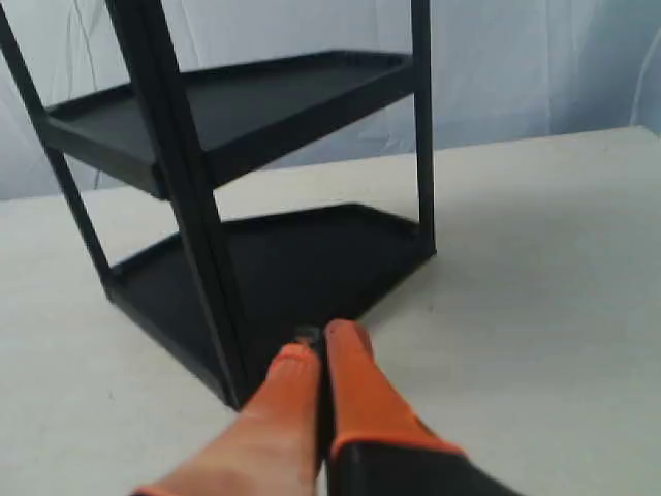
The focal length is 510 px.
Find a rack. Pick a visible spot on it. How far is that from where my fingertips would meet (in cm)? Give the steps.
Where the fingertips would meet: at (326, 362), depth ≈ 12.0 cm
Rack: at (258, 258), depth ≈ 49.3 cm
Forward = object depth - fingertip depth = 49.3 - 12.0 = 37.3 cm
Right of the fingertips ≈ -6.8 cm
Down from the fingertips ≈ -0.1 cm
Total distance = sqrt(forward^2 + right^2 + down^2) = sqrt(37.3^2 + (-6.8)^2 + (-0.1)^2) = 37.9 cm
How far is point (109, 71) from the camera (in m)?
0.717
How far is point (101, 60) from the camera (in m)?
0.710
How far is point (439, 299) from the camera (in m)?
0.414
